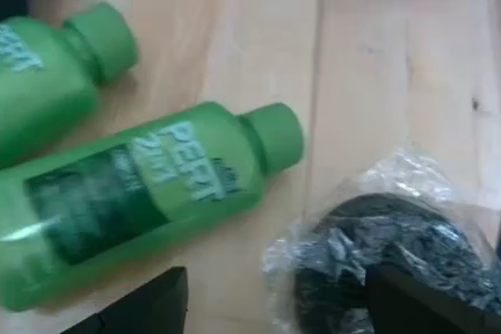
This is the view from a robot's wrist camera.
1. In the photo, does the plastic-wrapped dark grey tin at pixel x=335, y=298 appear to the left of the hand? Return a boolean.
false
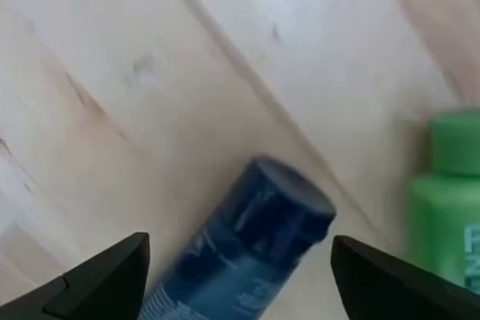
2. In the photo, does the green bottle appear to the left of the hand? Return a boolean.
false
